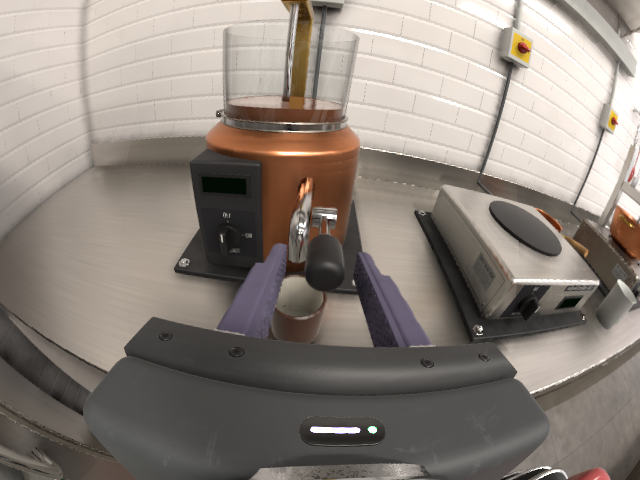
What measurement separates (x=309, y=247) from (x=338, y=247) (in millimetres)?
20

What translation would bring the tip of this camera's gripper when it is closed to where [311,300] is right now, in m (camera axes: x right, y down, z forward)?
(-0.012, 0.061, 0.118)

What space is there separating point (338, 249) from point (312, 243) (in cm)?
1.9

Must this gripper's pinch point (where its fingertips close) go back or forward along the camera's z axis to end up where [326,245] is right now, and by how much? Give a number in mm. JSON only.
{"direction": "back", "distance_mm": 41}

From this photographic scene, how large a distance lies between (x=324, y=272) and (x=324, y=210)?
4.18 inches

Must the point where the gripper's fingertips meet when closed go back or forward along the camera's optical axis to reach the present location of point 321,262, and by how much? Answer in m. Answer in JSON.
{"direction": "back", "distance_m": 0.057}

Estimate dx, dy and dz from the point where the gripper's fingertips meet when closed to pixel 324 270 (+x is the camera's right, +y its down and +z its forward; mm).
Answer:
(2, 0, -57)

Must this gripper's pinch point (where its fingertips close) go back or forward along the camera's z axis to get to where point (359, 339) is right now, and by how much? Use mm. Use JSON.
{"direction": "forward", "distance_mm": 115}

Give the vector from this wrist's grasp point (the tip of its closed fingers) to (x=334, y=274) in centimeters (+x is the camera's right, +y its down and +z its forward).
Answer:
(0.8, 0.3, -5.6)

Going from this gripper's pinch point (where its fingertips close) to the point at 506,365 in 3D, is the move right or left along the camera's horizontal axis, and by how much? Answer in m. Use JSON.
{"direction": "right", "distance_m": 0.064}

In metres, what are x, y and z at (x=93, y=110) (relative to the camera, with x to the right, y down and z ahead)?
(-0.873, -0.499, 0.603)

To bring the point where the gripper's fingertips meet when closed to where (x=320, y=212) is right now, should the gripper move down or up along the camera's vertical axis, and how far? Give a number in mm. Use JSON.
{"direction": "up", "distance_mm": 45}

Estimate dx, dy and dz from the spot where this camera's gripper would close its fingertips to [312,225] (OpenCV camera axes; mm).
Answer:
(-8, -32, 42)

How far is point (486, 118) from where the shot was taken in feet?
2.065

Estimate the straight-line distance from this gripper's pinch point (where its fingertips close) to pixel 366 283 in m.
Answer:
0.057

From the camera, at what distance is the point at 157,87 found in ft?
1.952

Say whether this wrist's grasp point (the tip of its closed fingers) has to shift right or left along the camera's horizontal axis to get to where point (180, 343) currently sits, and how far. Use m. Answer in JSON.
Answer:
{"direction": "left", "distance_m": 0.043}

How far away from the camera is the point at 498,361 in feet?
0.218

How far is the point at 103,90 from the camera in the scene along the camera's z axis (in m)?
0.565

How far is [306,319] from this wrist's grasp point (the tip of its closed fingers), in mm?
88
